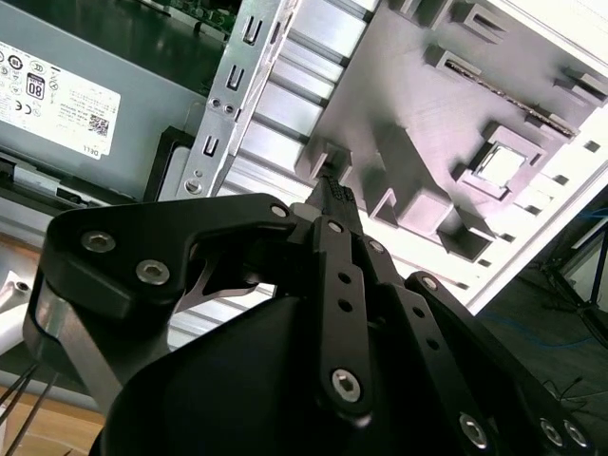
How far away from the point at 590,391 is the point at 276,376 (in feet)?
8.151

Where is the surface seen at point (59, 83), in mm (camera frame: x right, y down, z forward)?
(-127, -75, 194)

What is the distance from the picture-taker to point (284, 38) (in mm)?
316

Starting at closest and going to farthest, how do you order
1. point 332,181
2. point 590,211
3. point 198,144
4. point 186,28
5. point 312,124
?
1. point 332,181
2. point 198,144
3. point 186,28
4. point 312,124
5. point 590,211

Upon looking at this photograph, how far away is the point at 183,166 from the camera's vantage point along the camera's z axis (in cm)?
20.4

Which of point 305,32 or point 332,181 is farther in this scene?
point 305,32

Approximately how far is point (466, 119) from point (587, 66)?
10.3 centimetres

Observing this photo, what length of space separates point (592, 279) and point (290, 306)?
5.287ft

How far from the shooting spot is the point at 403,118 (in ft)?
1.146

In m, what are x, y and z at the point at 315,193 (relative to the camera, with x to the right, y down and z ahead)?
(0.006, -0.014, 0.164)

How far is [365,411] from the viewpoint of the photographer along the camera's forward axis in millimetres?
62

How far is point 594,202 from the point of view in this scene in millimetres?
1305

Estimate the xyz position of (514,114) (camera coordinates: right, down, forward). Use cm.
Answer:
(19.4, -10.3, 34.2)

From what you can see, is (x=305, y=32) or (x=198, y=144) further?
(x=305, y=32)

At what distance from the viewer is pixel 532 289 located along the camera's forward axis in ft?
5.028

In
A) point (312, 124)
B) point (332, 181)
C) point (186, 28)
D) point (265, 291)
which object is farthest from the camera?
point (265, 291)

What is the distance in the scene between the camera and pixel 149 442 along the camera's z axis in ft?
0.164

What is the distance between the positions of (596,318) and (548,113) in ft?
3.520

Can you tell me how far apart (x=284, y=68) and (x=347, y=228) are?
0.254 metres

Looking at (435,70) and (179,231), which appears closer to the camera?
(179,231)

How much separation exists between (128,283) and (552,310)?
1.917 metres

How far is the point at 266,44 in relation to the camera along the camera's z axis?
6.61 inches

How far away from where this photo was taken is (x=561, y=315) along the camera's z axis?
1616 millimetres
